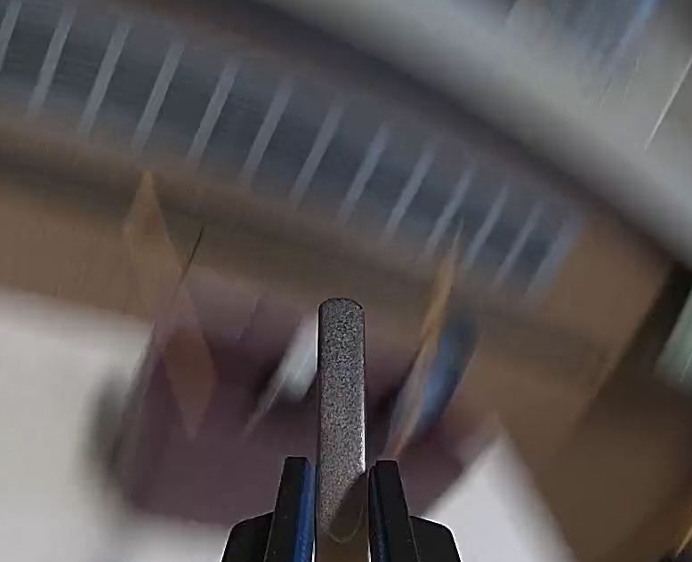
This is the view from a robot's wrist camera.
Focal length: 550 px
The point near column 341, row 406 is how far from the camera?
Answer:
Close to 13.4 centimeters.
how far the point near column 247, row 433 from the point near column 341, row 406
Answer:
12.2 centimeters or so.
In this picture, how far from the camera is the point near column 247, row 433?
Answer:
The point near column 247, row 433 sits about 24.2 centimeters away.
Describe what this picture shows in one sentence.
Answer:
A gripper with dark fingers holds an upright grey bar-like object with a rounded end, in front of a motion-blurred scene with a purplish shape, brown and white areas and a dark band crossed by pale stripes.
Distance of the point at column 232, row 501 from the lens?
Answer:
26.5 centimeters from the camera.
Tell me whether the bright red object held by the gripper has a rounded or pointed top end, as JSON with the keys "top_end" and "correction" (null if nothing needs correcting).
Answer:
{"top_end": "rounded", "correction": "The held object is grey, not bright red."}
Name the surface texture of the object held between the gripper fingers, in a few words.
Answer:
speckled and grainy
